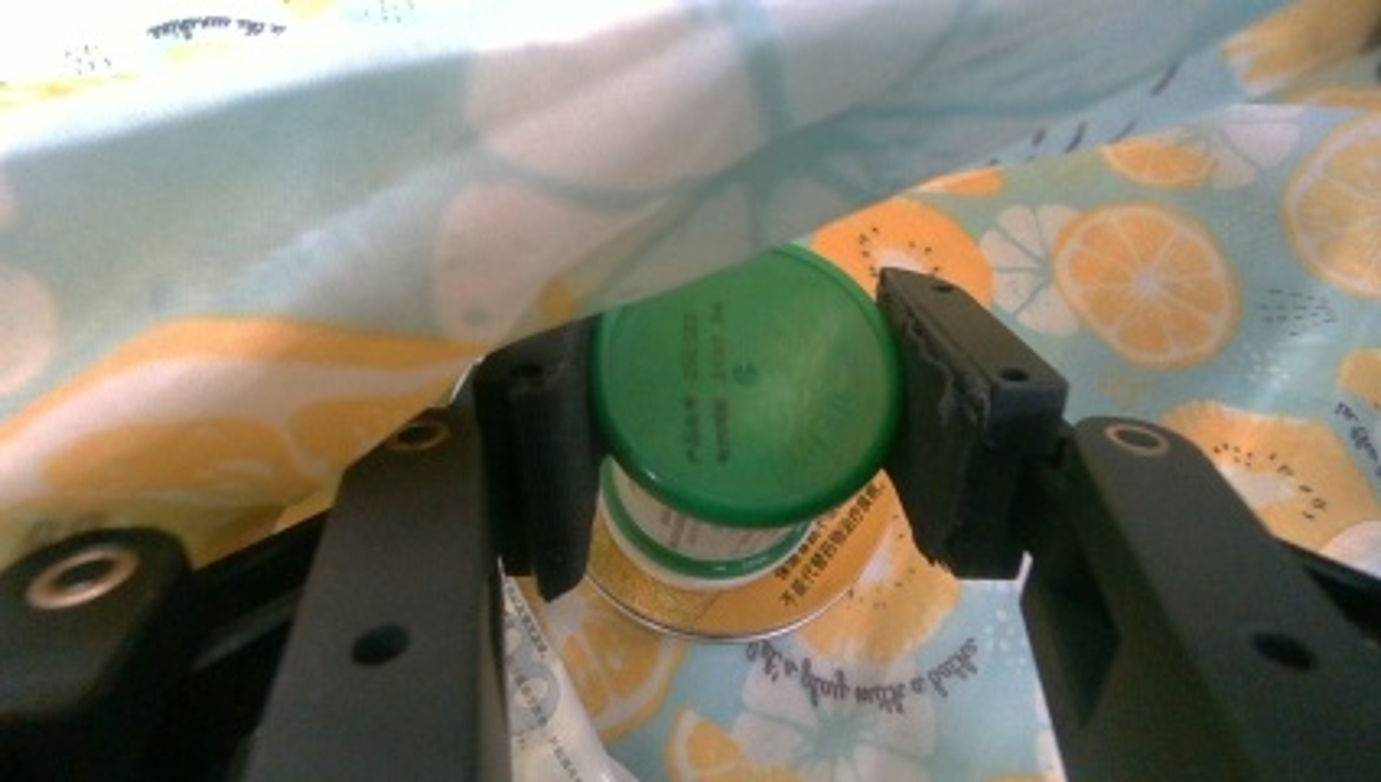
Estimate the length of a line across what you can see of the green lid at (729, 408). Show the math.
Actual size: about 3.5 cm
Edges: (615, 451), (895, 346)
Apparent size = sqrt((895 - 615)^2 + (451 - 346)^2) = 299 px
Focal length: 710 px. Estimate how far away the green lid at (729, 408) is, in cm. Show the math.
Distance from the camera = focal length * actual size / apparent size = 710 * 3.5 / 299 = 8.3 cm
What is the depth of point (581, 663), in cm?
14.3
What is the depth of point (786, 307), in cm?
8.4
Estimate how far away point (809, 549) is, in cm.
12.8
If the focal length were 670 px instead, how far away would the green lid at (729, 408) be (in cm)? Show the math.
Distance from the camera = focal length * actual size / apparent size = 670 * 3.5 / 299 = 7.8 cm
